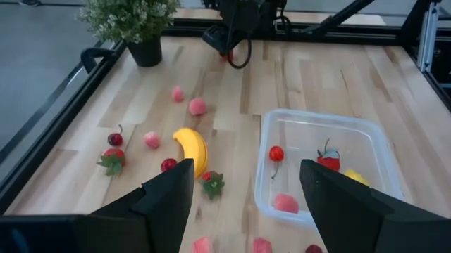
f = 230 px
Prompt: What's the distance from my viewpoint to the strawberry @ x=111, y=161?
Response: 35.0 cm

Prompt: Q: lateral offset of the strawberry @ x=111, y=161 from the end effector's fingertips.
Response: left: 18.9 cm

